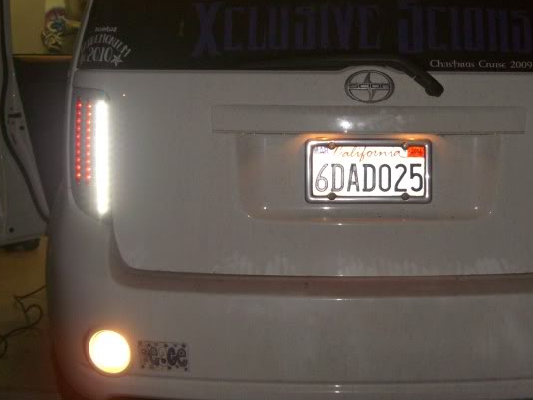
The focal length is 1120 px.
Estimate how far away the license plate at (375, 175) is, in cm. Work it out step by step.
Edge pixels: (305, 172), (430, 171)
Actual span: about 30.9 cm
Span in the image = sqrt((430 - 305)^2 + (172 - 171)^2) = 125 px
Distance = focal length * actual span / span in the image = 1120 * 30.9 / 125 = 276.9 cm
